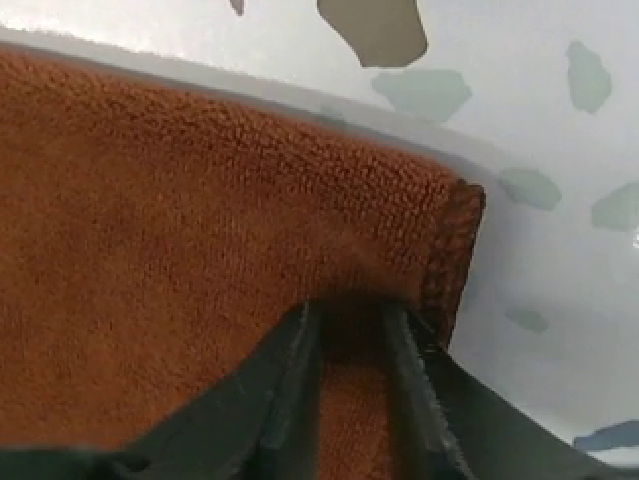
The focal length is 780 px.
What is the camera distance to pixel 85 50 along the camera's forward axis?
15.1 centimetres

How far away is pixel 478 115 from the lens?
0.14 meters

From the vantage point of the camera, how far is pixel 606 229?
0.14 meters

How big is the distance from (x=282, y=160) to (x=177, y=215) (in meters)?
0.03

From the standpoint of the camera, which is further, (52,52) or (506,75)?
(52,52)

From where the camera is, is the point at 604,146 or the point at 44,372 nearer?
the point at 604,146

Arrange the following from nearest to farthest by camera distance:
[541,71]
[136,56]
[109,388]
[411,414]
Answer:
[411,414], [541,71], [136,56], [109,388]

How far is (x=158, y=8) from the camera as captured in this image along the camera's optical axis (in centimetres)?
14.4

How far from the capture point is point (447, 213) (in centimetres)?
13.8

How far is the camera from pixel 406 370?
0.11m

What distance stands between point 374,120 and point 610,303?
5.6 centimetres

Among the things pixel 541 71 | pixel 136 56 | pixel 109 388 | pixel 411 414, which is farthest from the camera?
pixel 109 388

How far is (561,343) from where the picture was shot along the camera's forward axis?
0.485 ft

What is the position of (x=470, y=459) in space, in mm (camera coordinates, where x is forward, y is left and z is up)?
(75, -15, -21)

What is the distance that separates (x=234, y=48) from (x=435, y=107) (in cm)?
3.8

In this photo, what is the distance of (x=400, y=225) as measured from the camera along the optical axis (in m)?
0.14

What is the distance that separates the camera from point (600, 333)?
0.475 ft

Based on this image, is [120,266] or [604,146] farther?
[120,266]

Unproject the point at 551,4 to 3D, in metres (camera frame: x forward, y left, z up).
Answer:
(0.124, -0.038, 0.038)

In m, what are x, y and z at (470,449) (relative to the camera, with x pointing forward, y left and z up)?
(0.079, -0.015, -0.021)

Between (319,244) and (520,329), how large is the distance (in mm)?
42

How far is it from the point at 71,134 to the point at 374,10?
0.07 m
